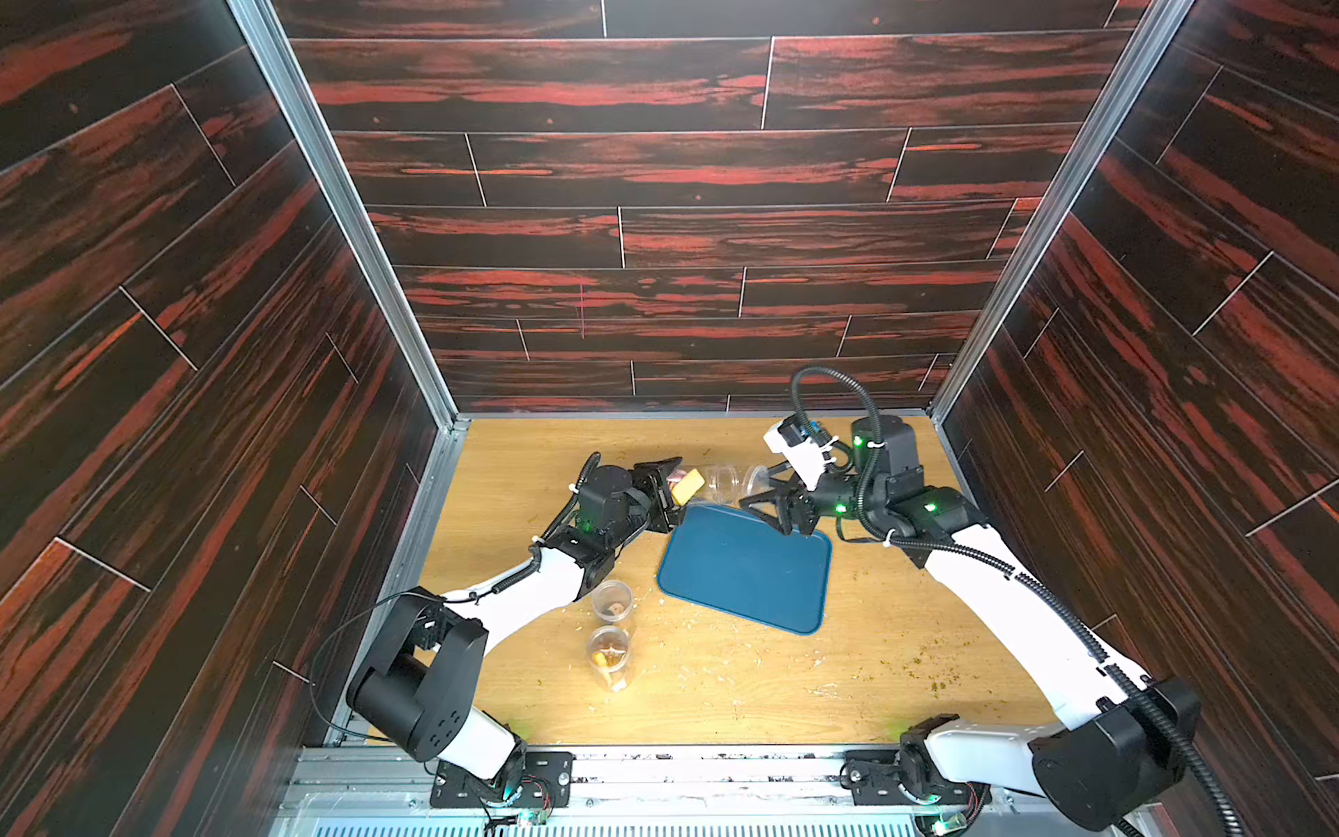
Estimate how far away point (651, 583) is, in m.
0.953
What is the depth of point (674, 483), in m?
0.793
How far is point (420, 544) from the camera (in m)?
1.031
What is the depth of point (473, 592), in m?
0.502
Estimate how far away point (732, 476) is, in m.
0.779
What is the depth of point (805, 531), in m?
0.653
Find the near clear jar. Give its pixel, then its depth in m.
(609, 648), 0.791 m
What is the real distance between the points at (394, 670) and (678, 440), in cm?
78.4
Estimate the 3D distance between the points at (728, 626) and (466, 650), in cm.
55.5
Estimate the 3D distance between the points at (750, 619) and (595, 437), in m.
0.542
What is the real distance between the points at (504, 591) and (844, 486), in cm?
41.3
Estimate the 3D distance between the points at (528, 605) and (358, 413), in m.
0.599
